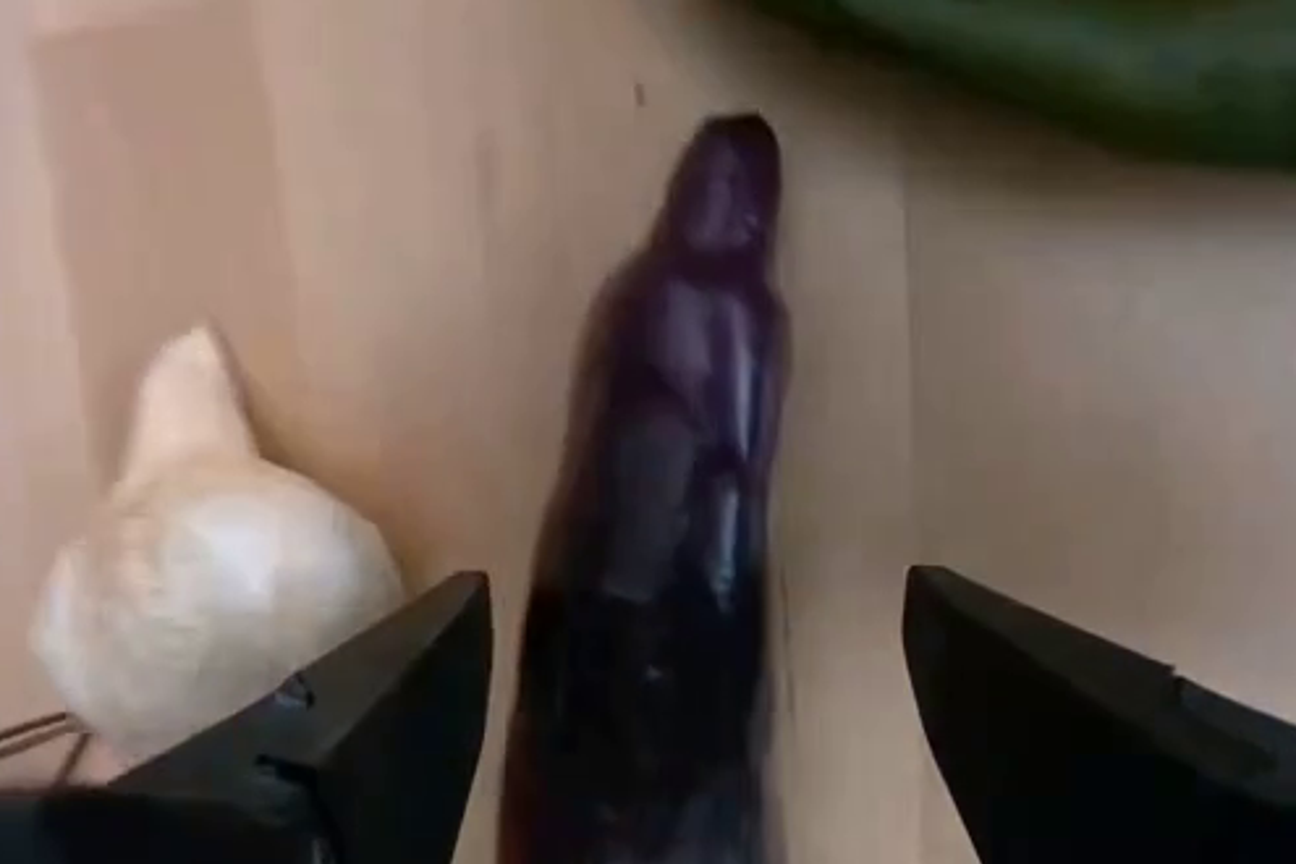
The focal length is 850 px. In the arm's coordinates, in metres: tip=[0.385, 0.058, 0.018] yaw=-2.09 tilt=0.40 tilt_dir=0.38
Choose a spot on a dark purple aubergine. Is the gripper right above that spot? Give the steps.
Dark purple aubergine: at (663, 524)
Spot straight below the gripper: (693, 616)
Gap right in the image ≈ -0.001 m
Gap up in the image ≈ 0.014 m
Image right, in the arm's axes = (cos(yaw), sin(yaw)) = (cos(-2.09), sin(-2.09)) = (-0.496, -0.868)
Image up, in the arm's axes = (-sin(yaw), cos(yaw)) = (0.868, -0.496)
Move = gap right * image right + gap up * image up = -0.001 * (-0.496, -0.868) + 0.014 * (0.868, -0.496) = (0.013, -0.006) m
Goal = tip + move = (0.385, 0.058) + (0.013, -0.006) = (0.398, 0.052) m
Length of the move = sqrt(0.013^2 + (-0.006)^2) = 0.014 m
Lined up (within 0.02 m)? 0.014 < 0.02, so yes
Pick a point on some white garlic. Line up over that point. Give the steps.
White garlic: at (202, 577)
Spot straight below the gripper: (693, 616)
Gap right in the image ≈ -0.057 m
Gap up in the image ≈ 0.007 m
Image right, in the arm's axes = (cos(yaw), sin(yaw)) = (cos(-2.09), sin(-2.09)) = (-0.496, -0.868)
Image up, in the arm's axes = (-sin(yaw), cos(yaw)) = (0.868, -0.496)
Move = gap right * image right + gap up * image up = -0.057 * (-0.496, -0.868) + 0.007 * (0.868, -0.496) = (0.034, 0.046) m
Goal = tip + move = (0.385, 0.058) + (0.034, 0.046) = (0.419, 0.104) m
Length of the move = sqrt(0.034^2 + 0.046^2) = 0.057 m
Lined up before the move (within 0.02 m)? 0.057 >= 0.02, so no
